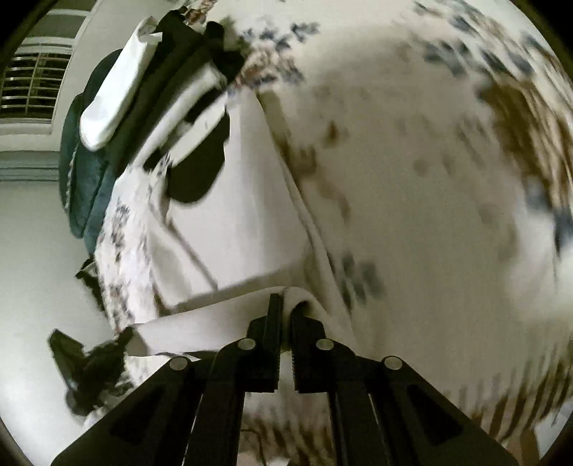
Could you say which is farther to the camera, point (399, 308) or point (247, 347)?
point (399, 308)

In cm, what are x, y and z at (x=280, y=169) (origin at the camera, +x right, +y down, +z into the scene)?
(-0.6, -7.1, 21.3)

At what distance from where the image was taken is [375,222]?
0.178 m

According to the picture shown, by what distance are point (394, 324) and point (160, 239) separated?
37.4 centimetres

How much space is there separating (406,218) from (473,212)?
0.207 ft

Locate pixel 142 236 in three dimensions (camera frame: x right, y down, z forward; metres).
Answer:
(-0.310, -0.010, 0.402)

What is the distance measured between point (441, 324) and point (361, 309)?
0.256 ft

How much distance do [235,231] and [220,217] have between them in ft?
0.110

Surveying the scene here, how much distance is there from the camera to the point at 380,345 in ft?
0.578

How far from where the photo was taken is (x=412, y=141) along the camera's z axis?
154 millimetres

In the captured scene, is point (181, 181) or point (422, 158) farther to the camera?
point (181, 181)

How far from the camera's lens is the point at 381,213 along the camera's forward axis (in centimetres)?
17.4

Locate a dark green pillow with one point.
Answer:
(82, 179)

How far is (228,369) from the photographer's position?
6.0cm

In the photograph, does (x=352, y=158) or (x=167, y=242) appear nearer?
(x=352, y=158)

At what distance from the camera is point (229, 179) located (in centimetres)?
25.3

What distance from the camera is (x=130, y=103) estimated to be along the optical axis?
0.226m

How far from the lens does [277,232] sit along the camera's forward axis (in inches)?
8.48
